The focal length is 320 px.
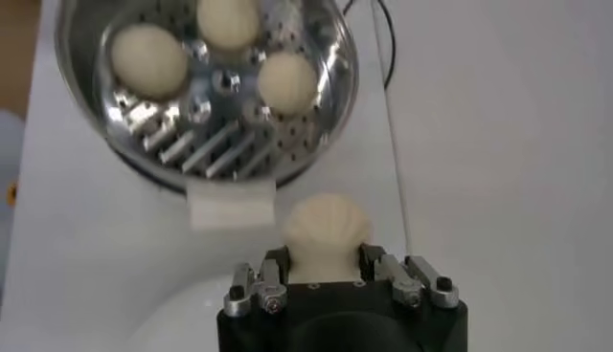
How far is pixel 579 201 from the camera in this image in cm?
75.2

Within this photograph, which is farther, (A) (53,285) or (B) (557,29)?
(B) (557,29)

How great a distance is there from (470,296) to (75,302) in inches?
25.65

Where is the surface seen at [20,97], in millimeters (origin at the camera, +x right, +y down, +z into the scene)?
(-1004, -295, 1087)

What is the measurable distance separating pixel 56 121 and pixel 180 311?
1.082 ft

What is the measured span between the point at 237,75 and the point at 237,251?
265 mm

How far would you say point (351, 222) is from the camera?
0.236 meters

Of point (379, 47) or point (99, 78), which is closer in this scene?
point (99, 78)

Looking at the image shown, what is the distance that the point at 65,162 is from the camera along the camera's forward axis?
17.68 inches

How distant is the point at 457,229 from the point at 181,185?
537 mm

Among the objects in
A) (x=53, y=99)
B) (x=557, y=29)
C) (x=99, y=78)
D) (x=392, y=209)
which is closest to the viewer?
(x=99, y=78)

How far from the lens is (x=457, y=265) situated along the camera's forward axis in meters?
0.609

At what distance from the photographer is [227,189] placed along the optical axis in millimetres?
316

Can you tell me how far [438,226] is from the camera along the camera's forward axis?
61.7 centimetres

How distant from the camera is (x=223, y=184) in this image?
0.307 m

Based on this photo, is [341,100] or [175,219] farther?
[175,219]

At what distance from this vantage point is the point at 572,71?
83.7 cm

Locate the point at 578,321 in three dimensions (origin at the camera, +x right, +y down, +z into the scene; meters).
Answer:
(0.577, 0.301, 0.671)

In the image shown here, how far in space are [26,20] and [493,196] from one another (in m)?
1.639

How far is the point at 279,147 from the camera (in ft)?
1.293

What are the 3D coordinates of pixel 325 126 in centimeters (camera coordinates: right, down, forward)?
(1.9, -6.6, 37.9)

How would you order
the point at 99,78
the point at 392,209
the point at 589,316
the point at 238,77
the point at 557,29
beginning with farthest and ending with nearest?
the point at 557,29 > the point at 589,316 > the point at 392,209 > the point at 238,77 > the point at 99,78

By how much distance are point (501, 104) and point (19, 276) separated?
94.4cm
